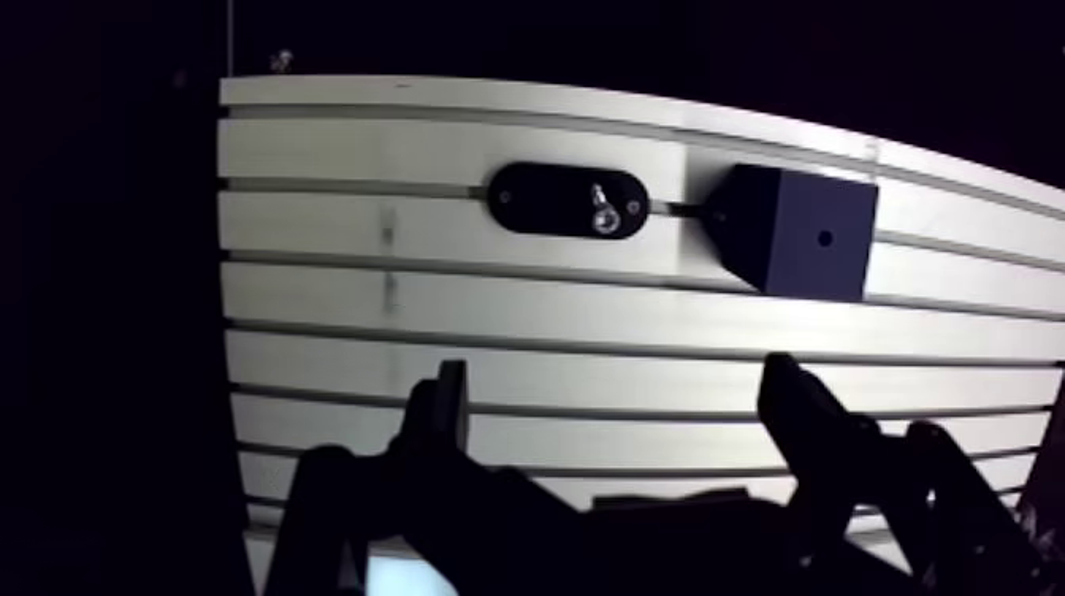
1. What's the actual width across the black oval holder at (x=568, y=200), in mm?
44 millimeters.
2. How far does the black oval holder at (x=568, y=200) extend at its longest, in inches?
4 inches.
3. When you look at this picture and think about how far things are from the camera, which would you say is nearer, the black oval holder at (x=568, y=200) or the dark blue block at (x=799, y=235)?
The dark blue block.
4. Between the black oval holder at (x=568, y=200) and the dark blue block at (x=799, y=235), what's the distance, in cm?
15 centimeters.
